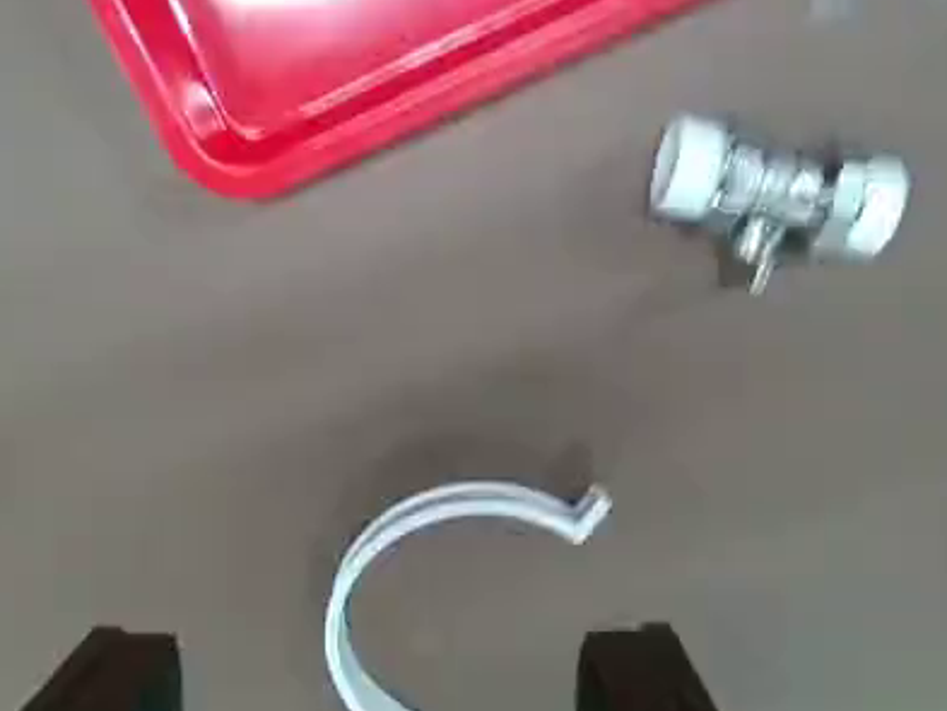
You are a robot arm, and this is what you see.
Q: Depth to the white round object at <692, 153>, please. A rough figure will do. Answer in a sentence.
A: The white round object at <692, 153> sits about 0.39 m away.
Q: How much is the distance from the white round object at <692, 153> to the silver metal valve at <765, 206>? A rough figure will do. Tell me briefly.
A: Close to 0.04 m.
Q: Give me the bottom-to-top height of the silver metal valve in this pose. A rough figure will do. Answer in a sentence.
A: It's 0.04 m tall.
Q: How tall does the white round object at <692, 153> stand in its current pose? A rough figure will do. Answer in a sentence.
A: It stands 0.04 m high.
